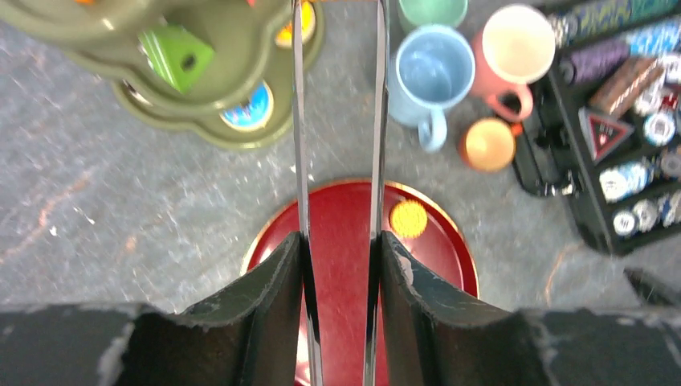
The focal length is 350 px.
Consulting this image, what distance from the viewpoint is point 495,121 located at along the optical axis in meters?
0.42

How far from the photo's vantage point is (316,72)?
460 mm

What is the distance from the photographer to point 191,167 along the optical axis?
1.472 ft

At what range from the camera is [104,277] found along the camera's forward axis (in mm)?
440

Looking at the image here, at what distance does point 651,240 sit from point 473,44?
337 millimetres

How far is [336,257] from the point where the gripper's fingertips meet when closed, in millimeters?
313

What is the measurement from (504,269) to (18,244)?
2.072ft

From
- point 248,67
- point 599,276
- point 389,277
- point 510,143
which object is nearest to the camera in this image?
point 389,277

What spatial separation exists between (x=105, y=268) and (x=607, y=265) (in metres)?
0.68

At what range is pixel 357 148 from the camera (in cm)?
46.2

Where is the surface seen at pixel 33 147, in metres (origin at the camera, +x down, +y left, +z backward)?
(-0.059, 0.397, -0.437)

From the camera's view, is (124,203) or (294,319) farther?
(124,203)

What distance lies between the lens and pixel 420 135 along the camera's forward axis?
1.468 feet

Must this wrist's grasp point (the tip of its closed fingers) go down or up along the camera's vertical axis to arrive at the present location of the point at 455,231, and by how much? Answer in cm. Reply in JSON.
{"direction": "down", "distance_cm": 2.8}

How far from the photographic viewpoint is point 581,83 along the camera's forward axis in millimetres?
428

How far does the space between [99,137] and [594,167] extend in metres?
0.63

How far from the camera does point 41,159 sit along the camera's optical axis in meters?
0.44

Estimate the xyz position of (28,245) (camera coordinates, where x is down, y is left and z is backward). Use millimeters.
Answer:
(65, 401, -435)

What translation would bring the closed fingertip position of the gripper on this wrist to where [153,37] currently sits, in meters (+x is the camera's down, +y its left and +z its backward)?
(-0.136, 0.142, -0.108)

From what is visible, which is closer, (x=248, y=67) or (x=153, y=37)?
(x=153, y=37)

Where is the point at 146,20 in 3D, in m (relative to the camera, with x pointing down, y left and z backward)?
(-0.104, 0.120, -0.206)

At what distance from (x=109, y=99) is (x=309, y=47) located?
266 mm

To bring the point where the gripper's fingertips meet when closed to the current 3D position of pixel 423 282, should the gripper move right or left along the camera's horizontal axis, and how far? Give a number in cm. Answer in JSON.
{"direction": "right", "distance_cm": 2.2}

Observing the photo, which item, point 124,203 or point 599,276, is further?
point 599,276

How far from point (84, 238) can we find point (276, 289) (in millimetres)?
475

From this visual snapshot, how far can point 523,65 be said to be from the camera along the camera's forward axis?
0.38 metres

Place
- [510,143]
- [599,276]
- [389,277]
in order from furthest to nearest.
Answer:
1. [599,276]
2. [510,143]
3. [389,277]
